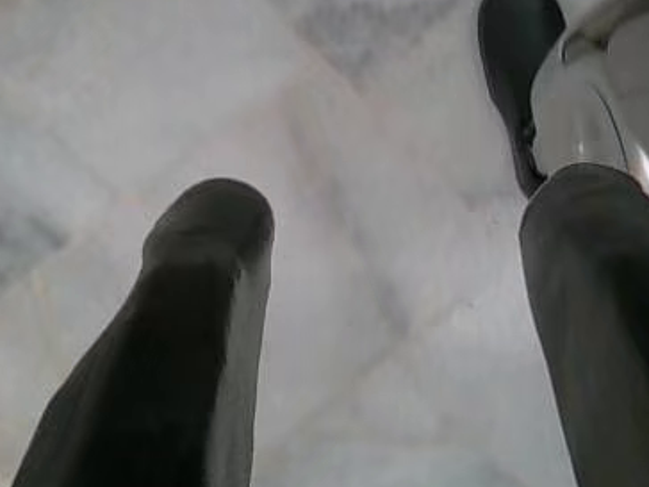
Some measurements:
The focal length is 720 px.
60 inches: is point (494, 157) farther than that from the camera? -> Nope
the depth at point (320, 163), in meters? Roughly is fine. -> 0.61 meters
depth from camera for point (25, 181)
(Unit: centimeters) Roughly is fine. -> 65 centimeters
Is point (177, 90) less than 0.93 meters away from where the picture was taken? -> Yep
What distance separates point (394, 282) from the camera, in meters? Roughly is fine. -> 0.64 meters
